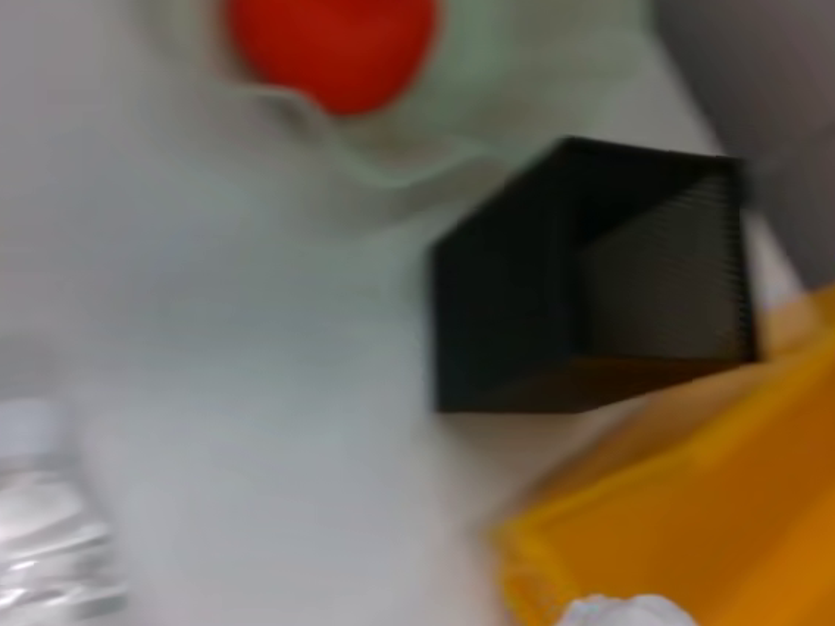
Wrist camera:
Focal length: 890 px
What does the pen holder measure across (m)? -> 0.123
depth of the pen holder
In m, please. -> 0.390
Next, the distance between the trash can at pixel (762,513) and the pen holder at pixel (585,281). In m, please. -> 0.132
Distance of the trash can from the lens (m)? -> 0.402
